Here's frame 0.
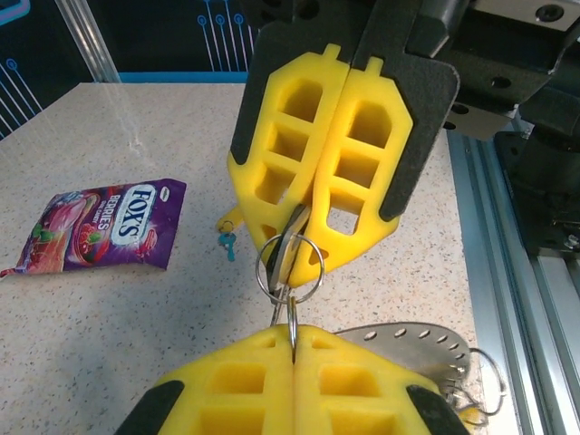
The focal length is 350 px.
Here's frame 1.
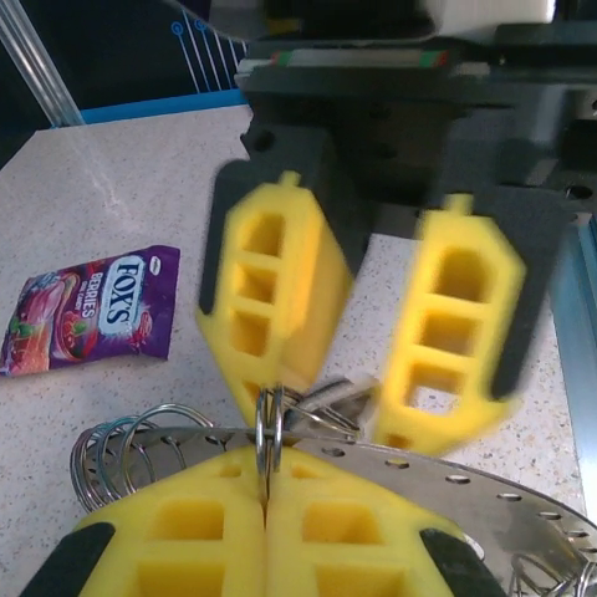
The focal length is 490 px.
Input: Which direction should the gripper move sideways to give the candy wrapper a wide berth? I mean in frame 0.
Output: right
